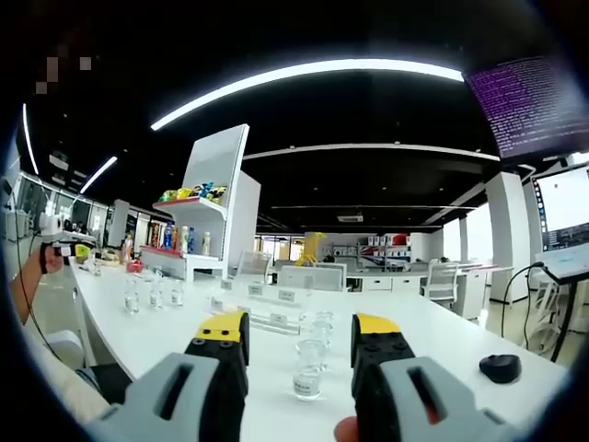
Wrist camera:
- What distance separates the point at <314, 88> from the camera (cm)?
= 206
- What's the 3D distance the point at <337, 57> to the point at <371, 251> (cm)?
= 528
- The point at <423, 240> or the point at <223, 215>, which one's closer?
= point at <223, 215>
